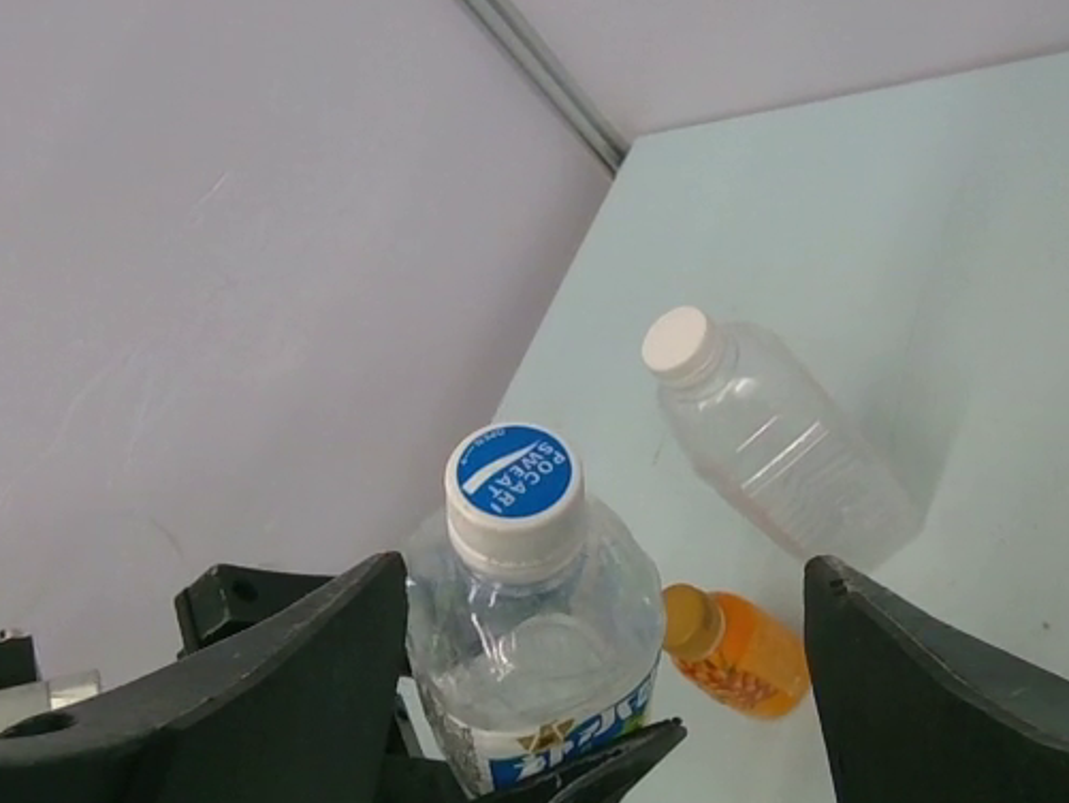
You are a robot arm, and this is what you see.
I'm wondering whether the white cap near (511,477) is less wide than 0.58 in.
no
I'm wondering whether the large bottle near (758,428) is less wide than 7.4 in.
yes
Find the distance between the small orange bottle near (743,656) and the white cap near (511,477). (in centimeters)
The 3D distance between the small orange bottle near (743,656) and the white cap near (511,477) comes to 34.2 cm.
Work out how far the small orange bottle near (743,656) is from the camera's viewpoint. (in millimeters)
Relative to the camera, the small orange bottle near (743,656) sits at a depth of 483 mm.
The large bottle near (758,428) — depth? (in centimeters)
The large bottle near (758,428) sits 42.8 cm from the camera.
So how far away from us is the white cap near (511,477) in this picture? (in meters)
The white cap near (511,477) has a depth from the camera of 0.172 m.
